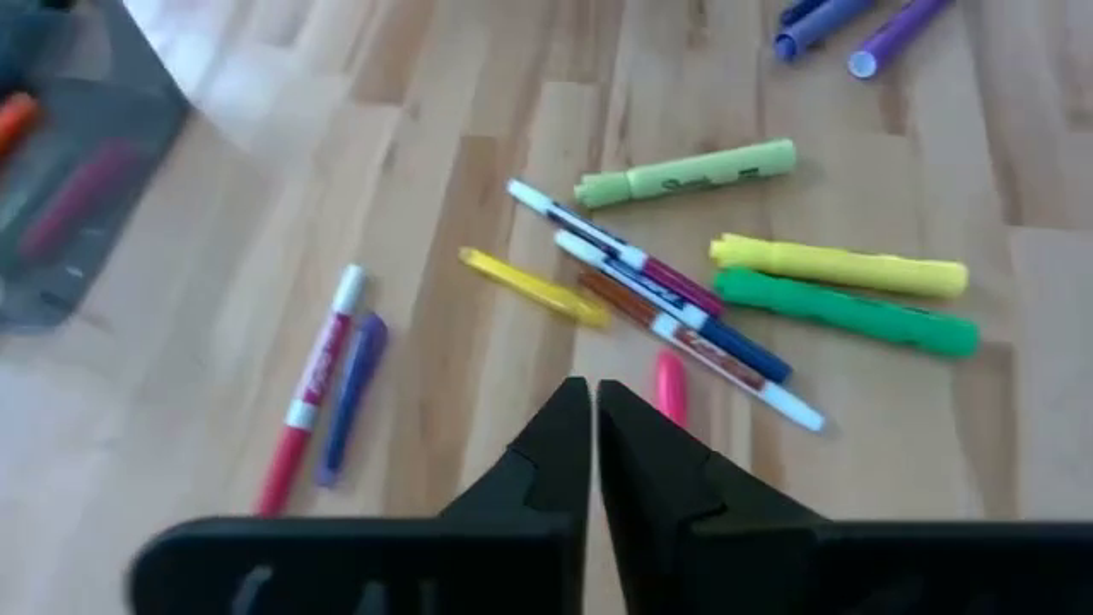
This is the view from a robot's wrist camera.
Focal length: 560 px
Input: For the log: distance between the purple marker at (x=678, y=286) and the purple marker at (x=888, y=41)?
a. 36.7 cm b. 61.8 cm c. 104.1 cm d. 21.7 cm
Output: d
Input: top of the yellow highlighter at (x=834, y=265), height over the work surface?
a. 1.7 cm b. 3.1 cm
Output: a
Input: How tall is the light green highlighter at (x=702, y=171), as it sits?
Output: 1.6 cm
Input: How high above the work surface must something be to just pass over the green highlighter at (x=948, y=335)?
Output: 1.5 cm
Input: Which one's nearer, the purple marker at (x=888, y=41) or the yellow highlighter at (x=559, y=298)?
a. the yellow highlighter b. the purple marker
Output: a
